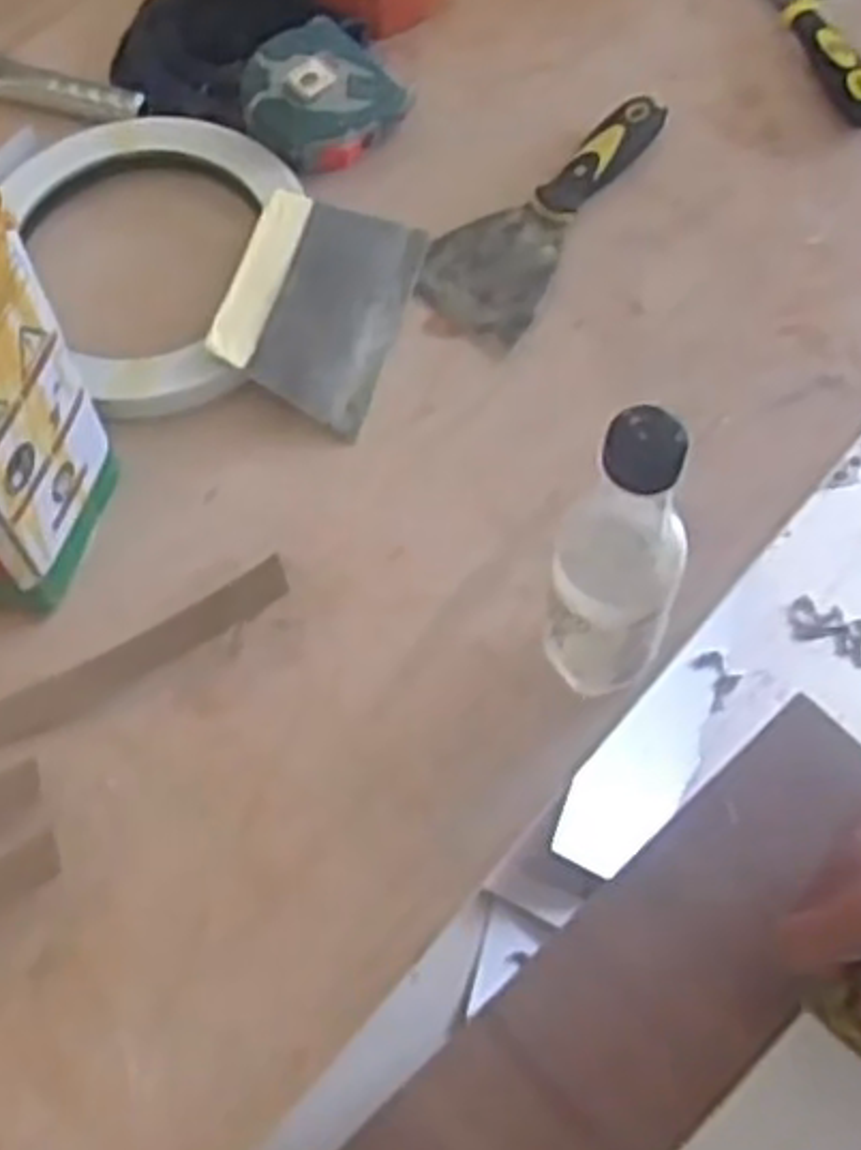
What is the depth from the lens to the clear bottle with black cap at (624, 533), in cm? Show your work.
Opposite edges: (666, 410), (572, 692)
True size across the line of sight: about 13.0 cm
Apparent size = sqrt((666 - 572)^2 + (692 - 410)^2) = 297 px
Focal length: about 1310 px
Depth = focal length * true size / apparent size = 1310 * 13.0 / 297 = 57.3 cm
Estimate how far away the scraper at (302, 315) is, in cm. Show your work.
Opposite edges: (382, 218), (305, 419)
True size across the line of sight: about 12.8 cm
Apparent size = sqrt((382 - 305)^2 + (419 - 218)^2) = 215 px
Depth = focal length * true size / apparent size = 1310 * 12.8 / 215 = 78.0 cm
